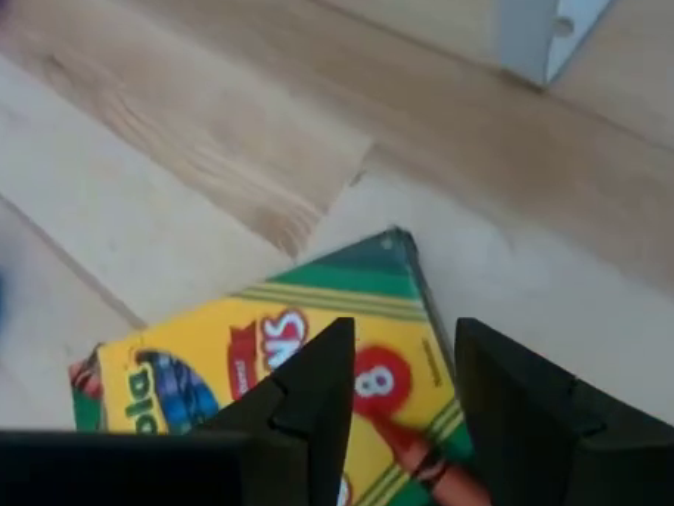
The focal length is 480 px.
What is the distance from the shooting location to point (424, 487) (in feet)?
0.37

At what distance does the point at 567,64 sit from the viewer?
13.4 centimetres

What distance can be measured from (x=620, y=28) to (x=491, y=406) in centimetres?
11.6

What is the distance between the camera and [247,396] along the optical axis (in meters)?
0.07

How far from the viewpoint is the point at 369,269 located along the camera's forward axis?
0.13m

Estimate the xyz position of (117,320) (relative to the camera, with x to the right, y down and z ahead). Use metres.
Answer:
(-0.072, 0.022, 0.162)

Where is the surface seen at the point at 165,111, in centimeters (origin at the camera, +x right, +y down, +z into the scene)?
(-6.2, -5.1, 17.7)

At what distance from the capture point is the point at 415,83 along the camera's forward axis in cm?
14.8

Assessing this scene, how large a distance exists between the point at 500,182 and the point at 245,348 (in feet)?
0.28

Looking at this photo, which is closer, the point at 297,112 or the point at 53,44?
the point at 297,112

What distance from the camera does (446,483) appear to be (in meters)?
0.11

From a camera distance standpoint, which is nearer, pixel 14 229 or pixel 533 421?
pixel 533 421

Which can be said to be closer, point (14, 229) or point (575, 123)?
point (575, 123)

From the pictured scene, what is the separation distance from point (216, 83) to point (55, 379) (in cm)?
11.5

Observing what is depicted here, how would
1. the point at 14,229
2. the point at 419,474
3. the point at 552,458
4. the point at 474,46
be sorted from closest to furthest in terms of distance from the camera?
the point at 552,458 → the point at 419,474 → the point at 474,46 → the point at 14,229

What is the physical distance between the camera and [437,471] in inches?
4.47

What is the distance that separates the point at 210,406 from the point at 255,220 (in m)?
0.06

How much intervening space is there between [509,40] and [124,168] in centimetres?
13.7

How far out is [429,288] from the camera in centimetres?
13.1

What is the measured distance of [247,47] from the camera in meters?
0.17

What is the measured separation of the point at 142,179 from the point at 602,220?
0.485 ft

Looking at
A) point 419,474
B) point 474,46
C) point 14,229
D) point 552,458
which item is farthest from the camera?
point 14,229

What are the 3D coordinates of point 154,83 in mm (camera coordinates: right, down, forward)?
(-68, -63, 182)
